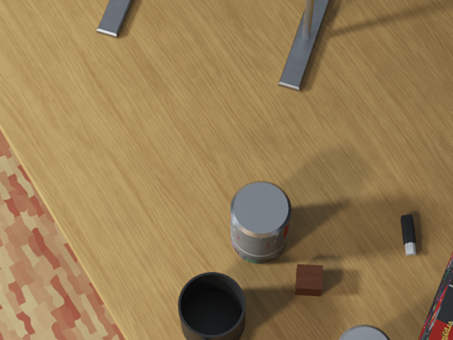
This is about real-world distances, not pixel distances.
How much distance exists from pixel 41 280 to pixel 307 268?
0.875 meters

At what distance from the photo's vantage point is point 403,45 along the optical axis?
5.156 feet

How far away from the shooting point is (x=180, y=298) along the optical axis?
1.355 metres

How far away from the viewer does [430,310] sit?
1.393 metres

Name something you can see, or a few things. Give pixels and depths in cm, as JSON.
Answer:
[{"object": "block", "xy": [308, 280], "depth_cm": 141.1}]

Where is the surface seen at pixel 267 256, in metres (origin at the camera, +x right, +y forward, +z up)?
(0.052, 1.420, -0.108)

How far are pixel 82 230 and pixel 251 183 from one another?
0.805 ft

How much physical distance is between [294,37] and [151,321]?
0.442 meters

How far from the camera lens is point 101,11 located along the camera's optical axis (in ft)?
5.239

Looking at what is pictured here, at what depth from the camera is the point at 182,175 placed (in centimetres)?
149.9

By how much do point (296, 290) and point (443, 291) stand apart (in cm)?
20.8

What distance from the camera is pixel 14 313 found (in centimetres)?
213.5

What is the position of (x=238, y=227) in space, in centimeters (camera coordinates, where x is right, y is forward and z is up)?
(1.5, 135.7, -6.9)

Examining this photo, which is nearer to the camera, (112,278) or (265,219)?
(265,219)

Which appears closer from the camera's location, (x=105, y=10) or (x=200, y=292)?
(x=200, y=292)

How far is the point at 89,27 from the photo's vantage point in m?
1.587

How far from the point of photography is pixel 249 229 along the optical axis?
1.353 metres

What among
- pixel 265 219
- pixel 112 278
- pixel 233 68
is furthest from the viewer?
pixel 233 68
